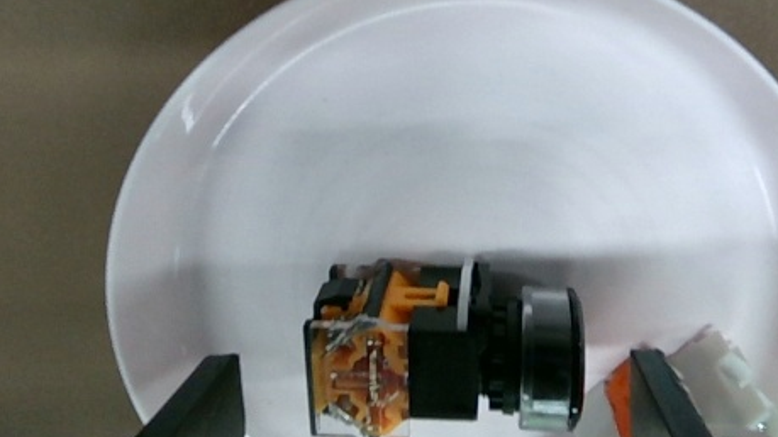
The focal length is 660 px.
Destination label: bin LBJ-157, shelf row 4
Ignoring left-right and up-down, how far ahead of the fingers along the tool axis is the pale pink plate at pixel 492,122? (Unit: centimeters) Reply in plain English.
1.0 cm forward.
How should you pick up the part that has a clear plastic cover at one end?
Grip its solid black body gently
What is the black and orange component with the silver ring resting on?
It is resting on a white plate.
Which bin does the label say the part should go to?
The label says it should go to bin LBJ-157.
What translation, sideways and vertical only, points the jaws at the point at pixel 424,351? (Unit: centimeters) Reply in plain English.
Adjust 0.2 cm to the left and 0.8 cm up.
What is the lateral distance, with direction, from the gripper tips to the pale pink plate at pixel 492,122? (Unit: centimeters) Reply in plain English.
Estimate: 1.4 cm to the right.
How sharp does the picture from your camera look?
Somewhat soft and grainy
